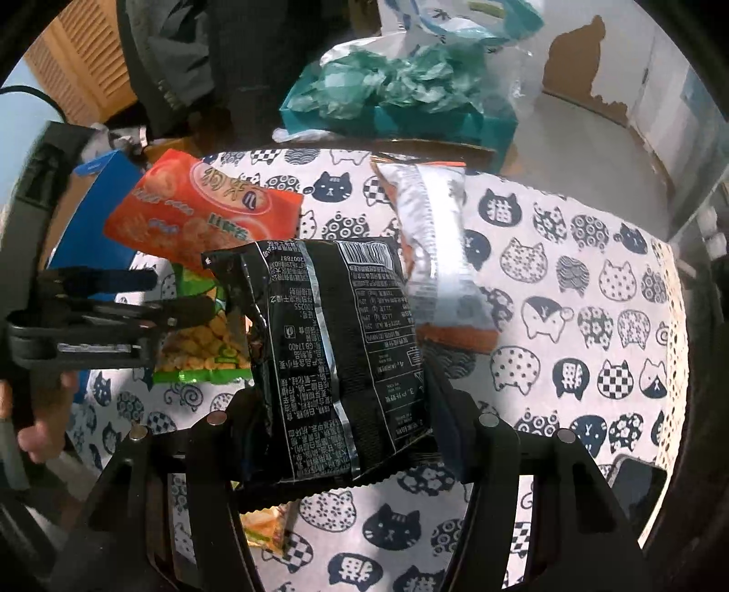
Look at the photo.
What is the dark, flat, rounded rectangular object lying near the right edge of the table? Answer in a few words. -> A smartphone
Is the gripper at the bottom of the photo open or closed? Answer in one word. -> Open
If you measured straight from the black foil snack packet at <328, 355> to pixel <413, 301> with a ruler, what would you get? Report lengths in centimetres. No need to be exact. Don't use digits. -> Nine centimetres
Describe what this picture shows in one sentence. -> A gripper is at a black packet above a table with a cat-patterned cloth, with several other snack packets around it and another gripper and part of a hand at the left.
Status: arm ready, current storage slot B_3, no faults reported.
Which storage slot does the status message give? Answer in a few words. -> Slot B_3
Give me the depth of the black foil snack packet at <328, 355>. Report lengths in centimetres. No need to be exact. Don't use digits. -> Nine centimetres
